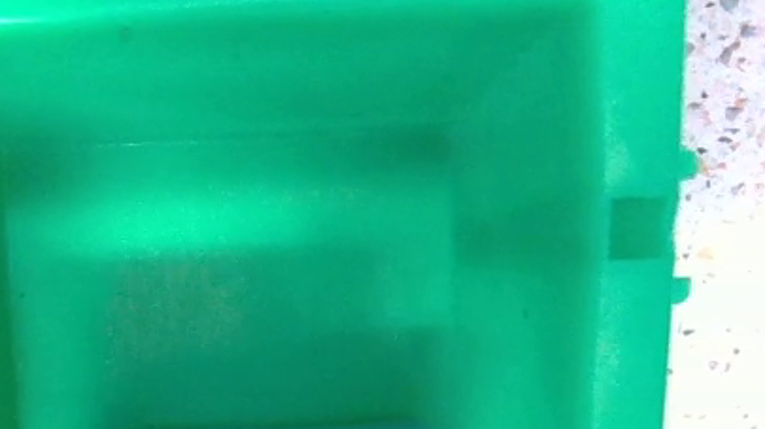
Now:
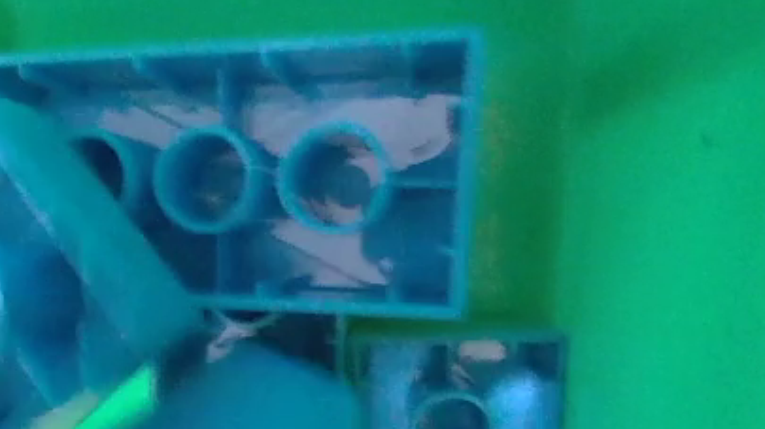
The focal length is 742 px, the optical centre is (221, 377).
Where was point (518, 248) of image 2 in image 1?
[401, 353]
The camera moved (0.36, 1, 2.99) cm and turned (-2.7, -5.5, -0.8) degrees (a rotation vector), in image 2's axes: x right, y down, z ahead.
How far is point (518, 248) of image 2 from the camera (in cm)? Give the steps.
Same point in image 1: (401, 353)
Lens distortion: small
With the camera's turn undone = (401, 353) rotated by (2.7, 5.5, 0.8) degrees = (480, 320)
Shift in y = 320 - 248 = 72 px
Pixels from centre = 320 - 377 = -57 px
Depth = (focal length × move down - pixels from centre × move ahead) / shift = (742 × 1 - (-57) × 2.99) / 72 = (742 - (-170.43)) / 72 = 912.43 / 72 = 12.7 cm
